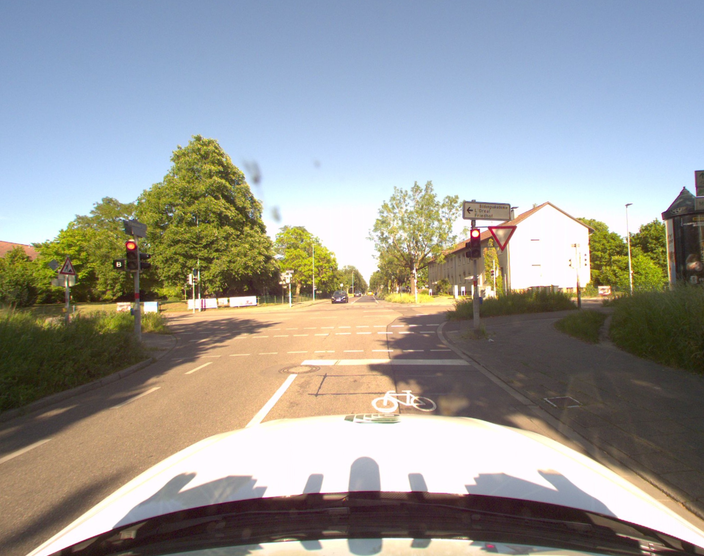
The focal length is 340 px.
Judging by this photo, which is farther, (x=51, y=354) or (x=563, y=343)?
(x=563, y=343)

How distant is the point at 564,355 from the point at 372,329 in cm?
656

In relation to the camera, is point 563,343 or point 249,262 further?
point 249,262

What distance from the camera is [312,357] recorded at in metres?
7.47

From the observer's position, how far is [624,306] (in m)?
7.33

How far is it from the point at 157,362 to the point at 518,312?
12.8 meters

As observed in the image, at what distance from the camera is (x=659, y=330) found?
5.89 meters

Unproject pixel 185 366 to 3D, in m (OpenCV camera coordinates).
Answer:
(-3.55, 1.88, 7.37)

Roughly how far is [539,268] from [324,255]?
30097 mm

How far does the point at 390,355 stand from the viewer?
7.45m

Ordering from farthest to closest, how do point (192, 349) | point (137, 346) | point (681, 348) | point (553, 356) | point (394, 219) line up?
point (394, 219) → point (192, 349) → point (137, 346) → point (553, 356) → point (681, 348)

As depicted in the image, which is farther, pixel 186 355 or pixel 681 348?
pixel 186 355

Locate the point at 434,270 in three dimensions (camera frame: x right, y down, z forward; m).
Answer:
(16.73, -1.43, 67.27)

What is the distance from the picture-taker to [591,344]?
7.26m

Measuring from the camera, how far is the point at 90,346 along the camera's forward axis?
690 cm

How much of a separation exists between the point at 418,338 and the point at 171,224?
27745mm

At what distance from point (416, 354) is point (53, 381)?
6.51 meters

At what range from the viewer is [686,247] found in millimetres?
14761

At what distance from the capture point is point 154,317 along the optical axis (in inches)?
567

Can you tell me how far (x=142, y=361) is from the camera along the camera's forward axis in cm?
785

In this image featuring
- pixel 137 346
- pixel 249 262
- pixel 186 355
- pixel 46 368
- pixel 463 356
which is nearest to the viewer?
pixel 46 368

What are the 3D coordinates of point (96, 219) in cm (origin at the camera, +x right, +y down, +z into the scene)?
(-3469, -782, 4784)

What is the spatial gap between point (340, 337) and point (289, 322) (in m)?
6.41
